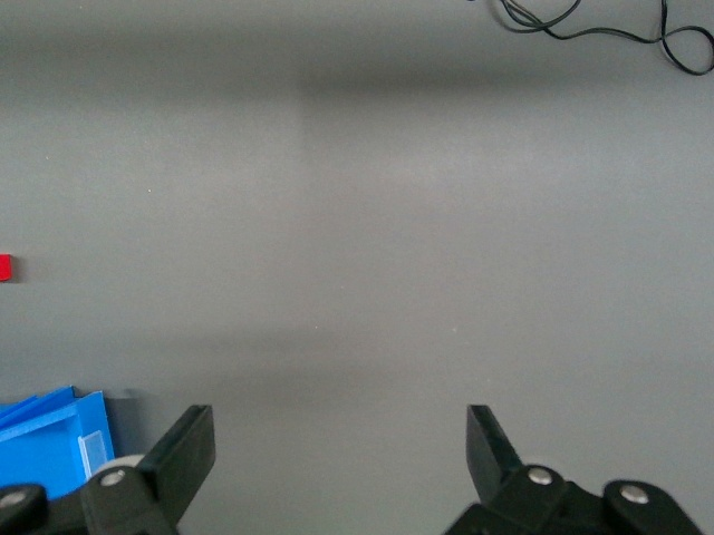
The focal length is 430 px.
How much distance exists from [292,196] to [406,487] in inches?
17.67

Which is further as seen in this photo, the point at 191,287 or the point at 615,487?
the point at 191,287

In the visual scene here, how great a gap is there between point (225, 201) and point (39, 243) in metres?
0.28

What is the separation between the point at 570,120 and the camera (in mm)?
559

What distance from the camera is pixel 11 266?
0.60 meters

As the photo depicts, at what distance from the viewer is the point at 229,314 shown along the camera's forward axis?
1.972 feet

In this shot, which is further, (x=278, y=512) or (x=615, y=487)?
(x=278, y=512)

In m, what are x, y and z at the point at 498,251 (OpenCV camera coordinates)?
(0.187, -0.024, 0.583)

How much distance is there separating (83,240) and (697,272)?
33.21 inches

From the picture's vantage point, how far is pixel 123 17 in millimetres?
558

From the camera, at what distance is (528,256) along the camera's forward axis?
0.58 m

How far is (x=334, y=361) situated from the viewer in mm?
613

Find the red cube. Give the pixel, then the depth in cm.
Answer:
(6, 268), 59.3 cm

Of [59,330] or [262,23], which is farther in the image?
[59,330]

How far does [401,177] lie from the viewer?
0.58 meters

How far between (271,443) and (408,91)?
52.3 cm

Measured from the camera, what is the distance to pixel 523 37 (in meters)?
0.55

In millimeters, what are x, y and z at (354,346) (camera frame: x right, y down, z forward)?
(-8, 108, 610)
